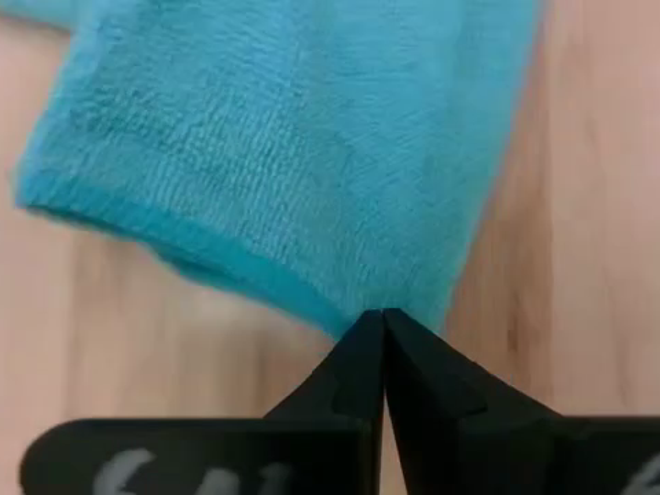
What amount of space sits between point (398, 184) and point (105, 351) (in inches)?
3.58

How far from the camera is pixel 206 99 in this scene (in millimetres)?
104

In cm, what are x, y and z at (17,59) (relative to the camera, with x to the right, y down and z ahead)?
(-9.3, -5.6, 13.3)

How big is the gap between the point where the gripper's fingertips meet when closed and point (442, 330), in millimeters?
18

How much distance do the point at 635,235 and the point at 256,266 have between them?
0.10 meters

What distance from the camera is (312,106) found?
0.11 m

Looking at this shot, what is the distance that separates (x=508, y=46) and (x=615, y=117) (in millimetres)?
34

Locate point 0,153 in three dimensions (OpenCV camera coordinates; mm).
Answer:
(-96, -27, 130)

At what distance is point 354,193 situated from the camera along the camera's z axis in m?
0.11

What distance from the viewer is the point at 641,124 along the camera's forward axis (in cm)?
11.5

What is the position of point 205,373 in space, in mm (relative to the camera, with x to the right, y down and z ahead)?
(-33, 34, 119)

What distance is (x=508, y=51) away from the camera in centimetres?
11.9

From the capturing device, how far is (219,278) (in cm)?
11.4

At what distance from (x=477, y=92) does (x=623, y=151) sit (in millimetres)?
41

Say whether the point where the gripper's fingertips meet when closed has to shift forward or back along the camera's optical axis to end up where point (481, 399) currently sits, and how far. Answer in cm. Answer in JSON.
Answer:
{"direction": "back", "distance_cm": 4.8}

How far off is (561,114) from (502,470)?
10.3 centimetres

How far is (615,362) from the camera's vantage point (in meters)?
0.11

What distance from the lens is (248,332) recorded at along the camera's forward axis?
0.12m

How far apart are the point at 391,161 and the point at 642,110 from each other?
0.225 feet

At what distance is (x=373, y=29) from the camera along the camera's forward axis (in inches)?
4.56

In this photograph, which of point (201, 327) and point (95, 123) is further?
point (201, 327)

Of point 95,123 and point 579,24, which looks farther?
point 579,24

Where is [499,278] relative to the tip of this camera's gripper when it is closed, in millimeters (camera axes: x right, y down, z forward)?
(32, -12, 6)

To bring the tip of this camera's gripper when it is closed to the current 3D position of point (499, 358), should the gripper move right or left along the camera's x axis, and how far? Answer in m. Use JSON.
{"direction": "right", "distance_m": 0.032}
